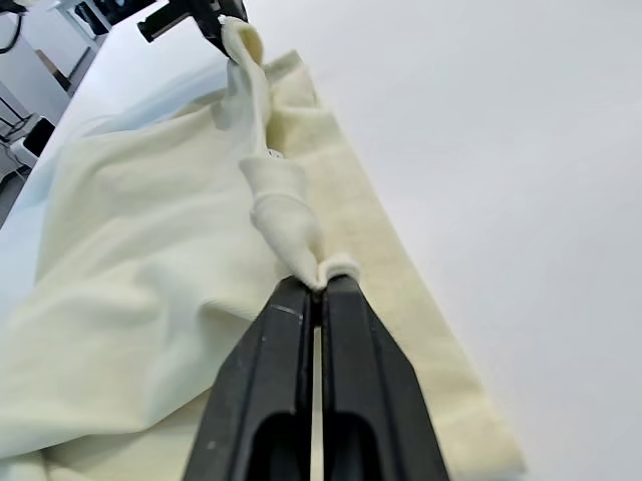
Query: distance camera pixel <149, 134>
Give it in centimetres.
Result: 24.6cm
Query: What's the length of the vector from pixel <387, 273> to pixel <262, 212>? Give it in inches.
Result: 2.1in
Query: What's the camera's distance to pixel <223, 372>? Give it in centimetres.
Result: 6.2cm
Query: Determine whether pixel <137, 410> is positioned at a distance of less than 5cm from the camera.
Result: no
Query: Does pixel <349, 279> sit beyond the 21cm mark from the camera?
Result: no
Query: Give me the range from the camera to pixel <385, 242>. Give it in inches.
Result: 5.3in
